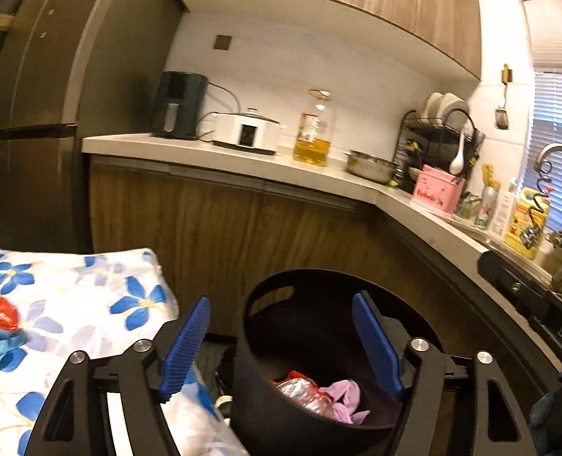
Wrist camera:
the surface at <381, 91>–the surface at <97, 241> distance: 1.529 m
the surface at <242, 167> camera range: 0.677 m
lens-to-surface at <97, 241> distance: 0.734 m
